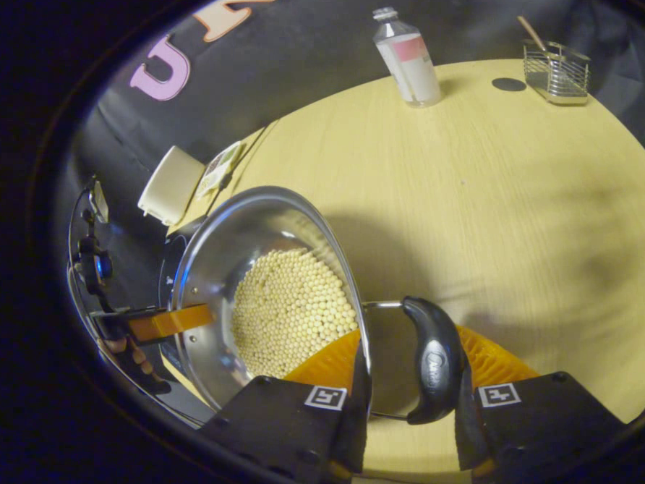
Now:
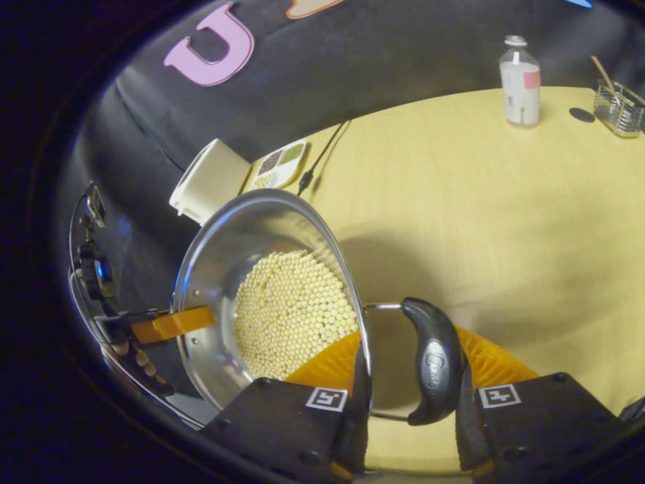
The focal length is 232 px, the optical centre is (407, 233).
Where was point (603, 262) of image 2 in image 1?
[470, 271]
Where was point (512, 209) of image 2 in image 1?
[364, 201]
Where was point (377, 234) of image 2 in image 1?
hidden
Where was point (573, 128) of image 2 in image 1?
[490, 99]
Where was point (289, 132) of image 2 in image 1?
[232, 134]
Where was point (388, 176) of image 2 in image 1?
[280, 174]
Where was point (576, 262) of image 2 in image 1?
[426, 267]
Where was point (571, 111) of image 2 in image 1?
[495, 81]
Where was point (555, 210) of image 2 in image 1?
[414, 200]
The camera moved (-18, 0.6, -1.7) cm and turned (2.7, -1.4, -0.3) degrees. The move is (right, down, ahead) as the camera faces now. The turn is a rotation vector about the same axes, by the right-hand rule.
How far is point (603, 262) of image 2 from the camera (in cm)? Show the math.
Same point in image 1: (470, 271)
Lens distortion: too large to triangulate
Depth by eye ≈ 20.8 cm
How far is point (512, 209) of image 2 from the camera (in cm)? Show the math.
Same point in image 1: (364, 201)
Lens distortion: too large to triangulate
Depth by eye ≈ 28.2 cm
